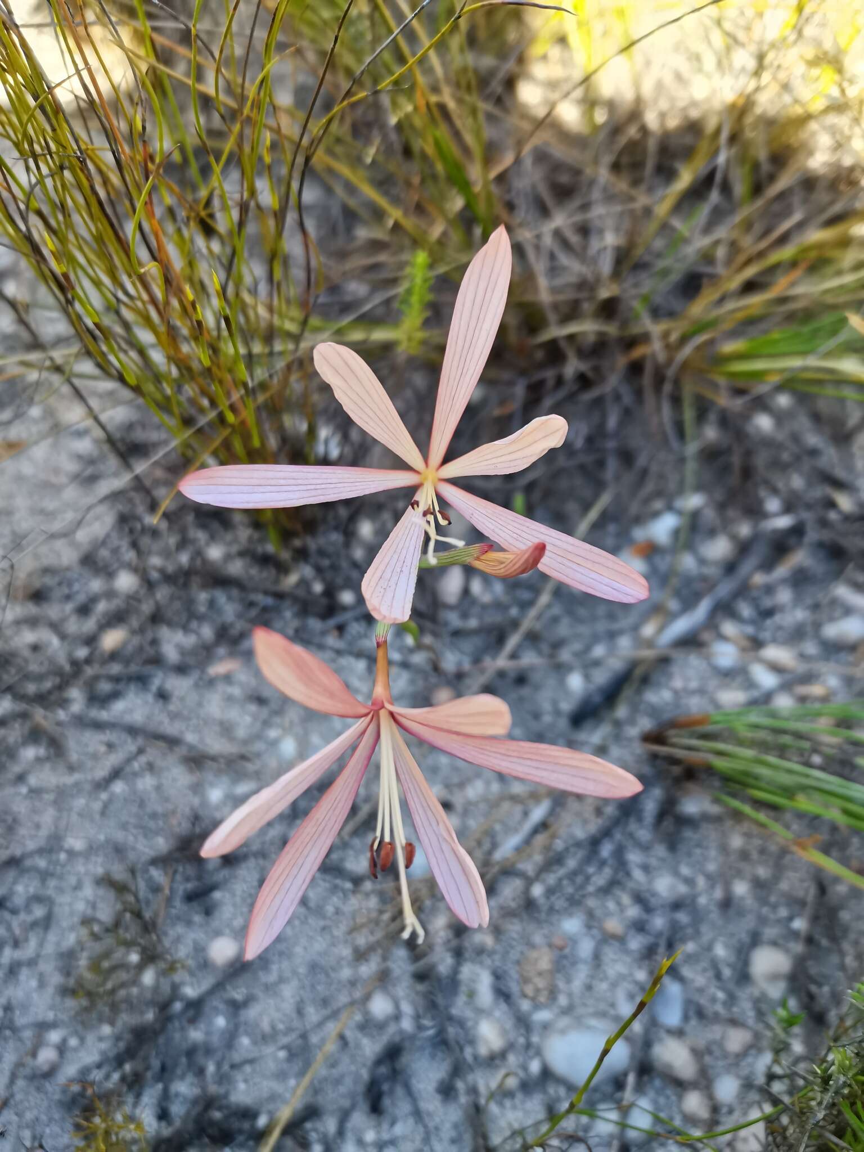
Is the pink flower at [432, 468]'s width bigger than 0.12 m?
No.
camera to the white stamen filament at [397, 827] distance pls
Around 0.154 m.
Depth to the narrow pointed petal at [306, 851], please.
Around 0.154 m.
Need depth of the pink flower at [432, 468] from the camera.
Around 0.154 m.
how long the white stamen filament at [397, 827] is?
Around 0.034 m.
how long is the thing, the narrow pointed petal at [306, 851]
Around 0.039 m.
